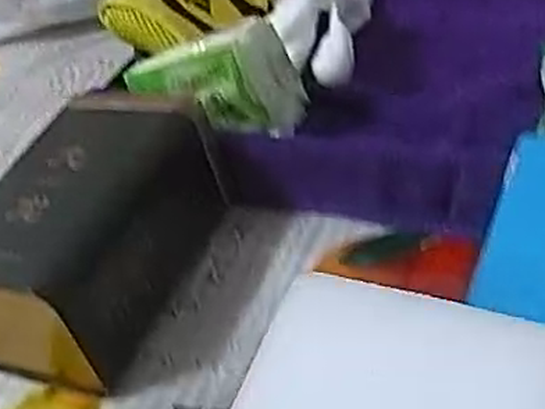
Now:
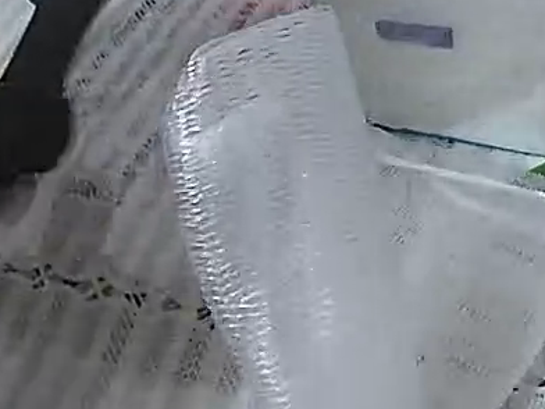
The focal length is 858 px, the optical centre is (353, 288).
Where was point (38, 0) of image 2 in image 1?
out of view
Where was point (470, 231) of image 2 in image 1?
out of view
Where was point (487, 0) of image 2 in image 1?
out of view
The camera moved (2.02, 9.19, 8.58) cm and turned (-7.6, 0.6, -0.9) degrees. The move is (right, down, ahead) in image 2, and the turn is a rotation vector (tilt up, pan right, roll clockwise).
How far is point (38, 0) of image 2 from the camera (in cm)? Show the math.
In image 1: out of view, so can't triangulate
Estimated depth: about 23.9 cm
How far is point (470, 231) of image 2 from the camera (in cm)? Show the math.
In image 1: out of view, so can't triangulate
Estimated depth: about 15.7 cm
